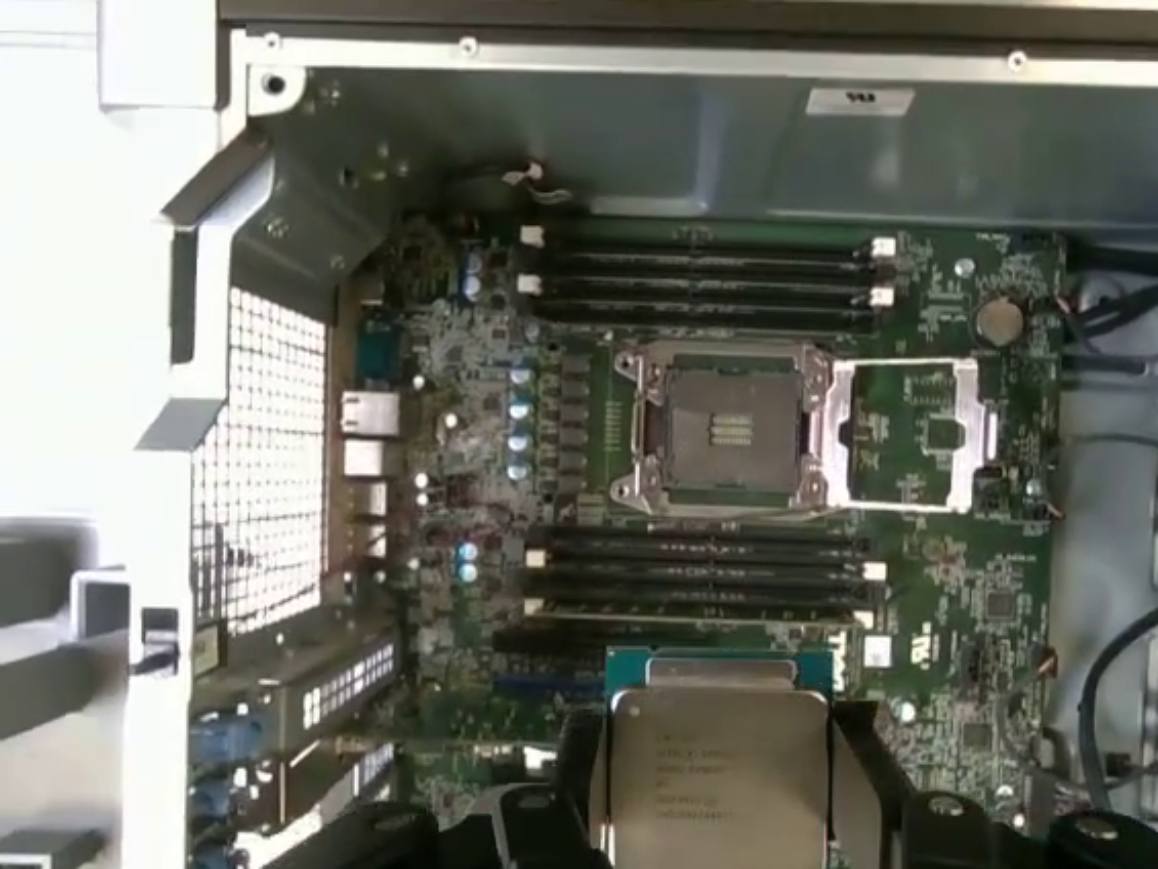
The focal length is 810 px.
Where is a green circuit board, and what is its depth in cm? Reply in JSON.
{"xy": [939, 642], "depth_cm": 36.0}
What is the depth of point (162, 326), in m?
0.223
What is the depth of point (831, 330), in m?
0.351
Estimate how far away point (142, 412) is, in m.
0.221
